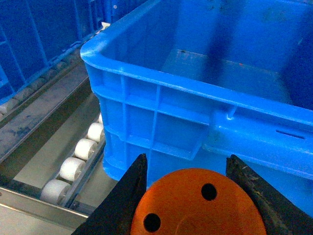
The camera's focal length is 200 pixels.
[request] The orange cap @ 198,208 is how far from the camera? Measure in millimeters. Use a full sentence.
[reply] Seen from the camera, the orange cap @ 198,208 lies at a depth of 66 millimeters.
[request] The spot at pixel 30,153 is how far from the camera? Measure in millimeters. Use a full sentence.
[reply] Seen from the camera, the spot at pixel 30,153 lies at a depth of 277 millimeters.
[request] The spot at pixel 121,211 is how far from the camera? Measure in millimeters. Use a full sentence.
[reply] Seen from the camera, the spot at pixel 121,211 lies at a depth of 65 millimeters.
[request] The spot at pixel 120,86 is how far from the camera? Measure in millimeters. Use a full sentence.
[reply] Seen from the camera, the spot at pixel 120,86 lies at a depth of 150 millimeters.
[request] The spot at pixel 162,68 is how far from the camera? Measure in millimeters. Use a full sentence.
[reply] Seen from the camera, the spot at pixel 162,68 lies at a depth of 465 millimeters.
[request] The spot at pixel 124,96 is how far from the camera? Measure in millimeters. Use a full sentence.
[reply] Seen from the camera, the spot at pixel 124,96 lies at a depth of 149 millimeters.
